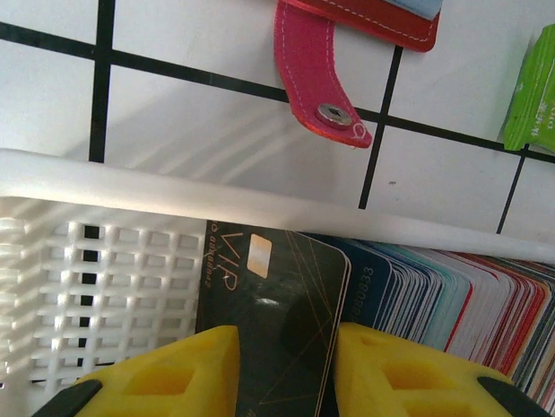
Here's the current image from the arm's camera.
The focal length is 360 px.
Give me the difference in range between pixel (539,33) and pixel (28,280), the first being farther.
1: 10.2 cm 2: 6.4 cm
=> 2: 6.4 cm
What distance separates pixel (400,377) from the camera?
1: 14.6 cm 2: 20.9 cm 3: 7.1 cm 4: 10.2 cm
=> 3: 7.1 cm
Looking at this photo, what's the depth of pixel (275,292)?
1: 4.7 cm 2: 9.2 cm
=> 2: 9.2 cm
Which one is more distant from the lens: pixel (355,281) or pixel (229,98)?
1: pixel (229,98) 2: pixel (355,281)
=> 1: pixel (229,98)
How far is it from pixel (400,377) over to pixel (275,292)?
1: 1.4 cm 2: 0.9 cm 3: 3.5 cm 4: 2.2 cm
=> 3: 3.5 cm
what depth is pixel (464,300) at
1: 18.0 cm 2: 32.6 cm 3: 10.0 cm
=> 3: 10.0 cm
